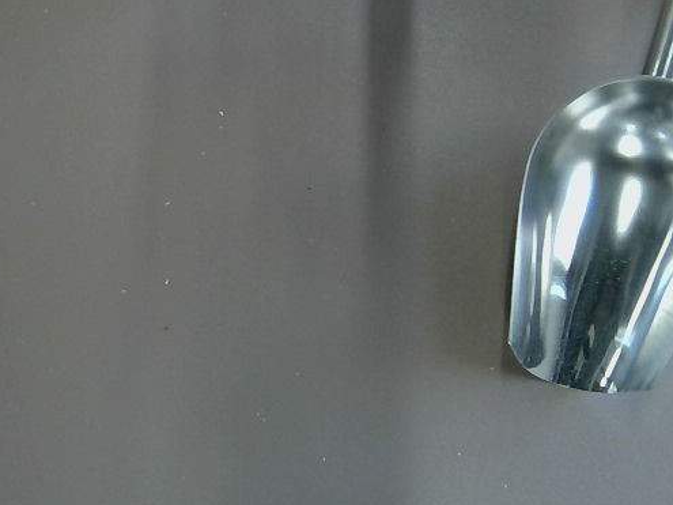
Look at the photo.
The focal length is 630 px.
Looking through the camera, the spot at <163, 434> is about 33 cm away.
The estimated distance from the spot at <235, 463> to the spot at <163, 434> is 4 cm.
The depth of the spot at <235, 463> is 32 cm.
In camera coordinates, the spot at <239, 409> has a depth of 33 cm.
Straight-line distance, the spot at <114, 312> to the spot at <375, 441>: 15 cm.
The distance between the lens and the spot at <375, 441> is 32 cm.
